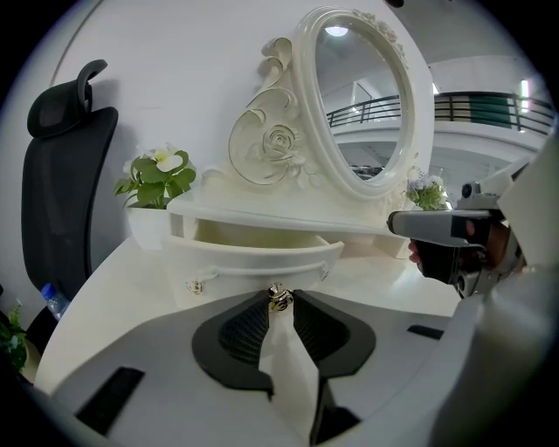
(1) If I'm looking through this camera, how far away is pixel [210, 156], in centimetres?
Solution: 23.5 cm.
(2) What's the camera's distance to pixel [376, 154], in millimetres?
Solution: 3310 mm.
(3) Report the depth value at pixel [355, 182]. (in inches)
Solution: 11.7 in.
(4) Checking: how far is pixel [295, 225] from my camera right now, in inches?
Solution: 5.3 in.
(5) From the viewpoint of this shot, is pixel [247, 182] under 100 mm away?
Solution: No.
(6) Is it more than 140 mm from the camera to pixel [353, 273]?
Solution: Yes.
